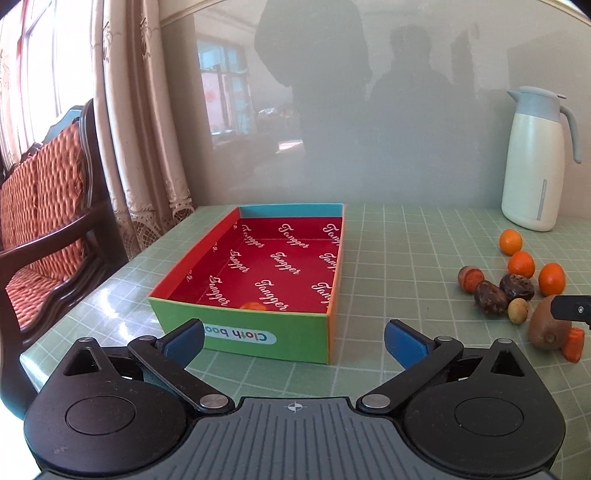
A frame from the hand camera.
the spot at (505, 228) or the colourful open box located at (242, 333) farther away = The spot at (505, 228).
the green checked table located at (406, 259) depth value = 35.6cm.
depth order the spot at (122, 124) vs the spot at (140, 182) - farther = The spot at (140, 182).
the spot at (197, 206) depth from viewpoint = 72.4cm.
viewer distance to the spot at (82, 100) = 60.6cm.
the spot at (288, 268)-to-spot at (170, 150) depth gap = 22.9cm.
